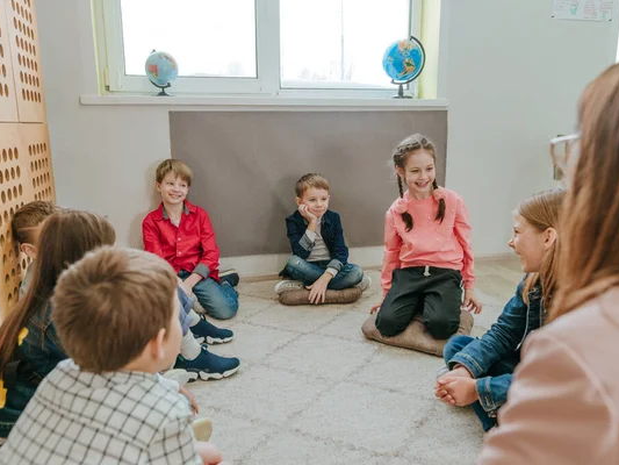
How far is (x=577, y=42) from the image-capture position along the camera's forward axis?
9.07ft

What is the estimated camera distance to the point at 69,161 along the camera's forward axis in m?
2.33

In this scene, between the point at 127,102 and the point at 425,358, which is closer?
the point at 425,358

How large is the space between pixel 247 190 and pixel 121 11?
1.02 meters

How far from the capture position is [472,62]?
2.66 m

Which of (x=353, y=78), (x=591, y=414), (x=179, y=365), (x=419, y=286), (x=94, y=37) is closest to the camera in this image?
(x=591, y=414)

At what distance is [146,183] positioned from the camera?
2.42 metres

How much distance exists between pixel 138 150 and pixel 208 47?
0.64 m

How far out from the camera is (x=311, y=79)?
8.91 feet

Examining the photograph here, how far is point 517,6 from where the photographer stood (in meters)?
2.64

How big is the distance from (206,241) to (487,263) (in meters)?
1.55

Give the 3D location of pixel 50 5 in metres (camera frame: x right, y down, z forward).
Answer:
(-1.10, -0.96, 2.19)

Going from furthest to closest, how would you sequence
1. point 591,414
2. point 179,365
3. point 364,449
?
point 179,365, point 364,449, point 591,414

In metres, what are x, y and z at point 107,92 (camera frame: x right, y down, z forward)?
(-0.96, -0.67, 2.46)

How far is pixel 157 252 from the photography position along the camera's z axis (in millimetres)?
2282

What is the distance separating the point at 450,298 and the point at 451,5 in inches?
60.8

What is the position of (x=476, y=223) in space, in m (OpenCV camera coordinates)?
(0.92, -0.05, 2.84)

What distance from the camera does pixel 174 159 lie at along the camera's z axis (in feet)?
7.82

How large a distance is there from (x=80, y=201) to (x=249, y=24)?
1.18 metres

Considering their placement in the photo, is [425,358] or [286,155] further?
[286,155]

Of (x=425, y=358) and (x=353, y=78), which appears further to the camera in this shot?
(x=353, y=78)

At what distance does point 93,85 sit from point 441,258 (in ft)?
5.51

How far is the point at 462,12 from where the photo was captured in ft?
8.50
